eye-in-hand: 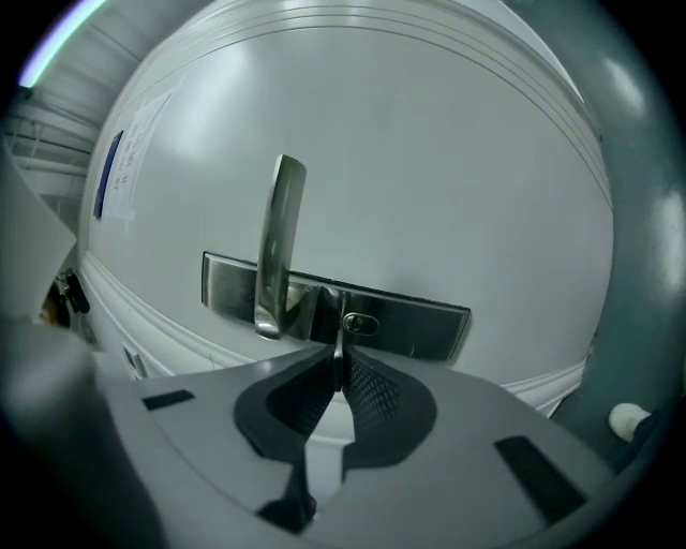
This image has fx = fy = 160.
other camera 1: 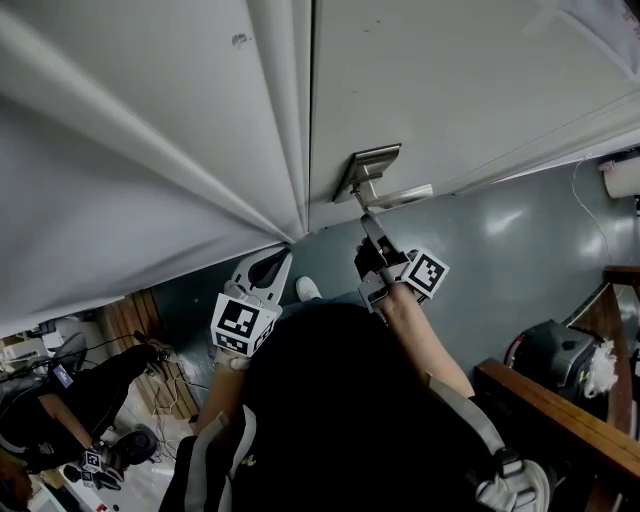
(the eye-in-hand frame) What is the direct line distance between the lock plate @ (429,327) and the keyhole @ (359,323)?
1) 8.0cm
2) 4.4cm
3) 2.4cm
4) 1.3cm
1
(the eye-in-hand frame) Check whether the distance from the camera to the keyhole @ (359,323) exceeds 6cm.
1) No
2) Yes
2
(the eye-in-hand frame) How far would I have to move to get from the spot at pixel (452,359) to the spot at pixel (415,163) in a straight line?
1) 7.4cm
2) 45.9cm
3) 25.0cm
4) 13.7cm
3
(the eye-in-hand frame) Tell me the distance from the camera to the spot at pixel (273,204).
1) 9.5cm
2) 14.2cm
1
